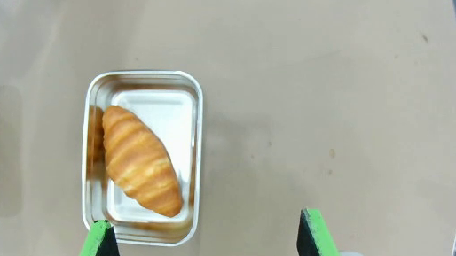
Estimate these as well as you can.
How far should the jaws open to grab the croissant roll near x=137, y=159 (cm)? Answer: 6.8 cm.
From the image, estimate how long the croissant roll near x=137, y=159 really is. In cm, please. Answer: 12.9 cm.
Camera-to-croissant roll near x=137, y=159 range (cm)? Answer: 34.7 cm.
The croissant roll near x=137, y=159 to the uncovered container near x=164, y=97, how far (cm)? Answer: 8.6 cm.
